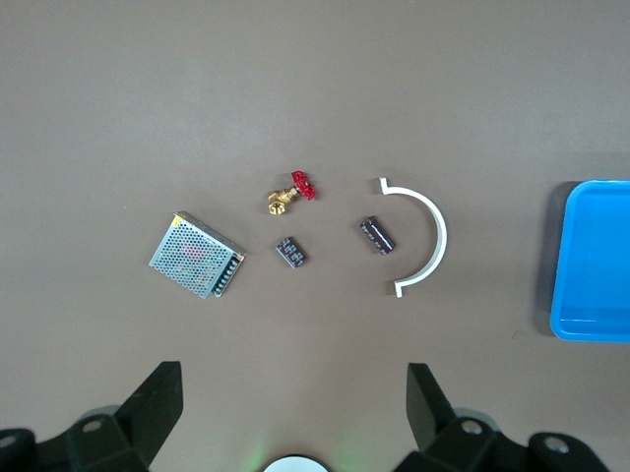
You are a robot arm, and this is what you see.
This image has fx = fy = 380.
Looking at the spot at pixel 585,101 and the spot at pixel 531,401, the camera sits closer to the spot at pixel 585,101.
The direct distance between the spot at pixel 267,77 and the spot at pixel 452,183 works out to 34.0 centimetres.
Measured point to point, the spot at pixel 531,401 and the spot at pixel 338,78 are 65.7 centimetres apart.
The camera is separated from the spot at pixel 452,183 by 61.7 centimetres.
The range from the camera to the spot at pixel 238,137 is 61.5 centimetres.
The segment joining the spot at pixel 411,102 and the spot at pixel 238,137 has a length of 28.0 centimetres.
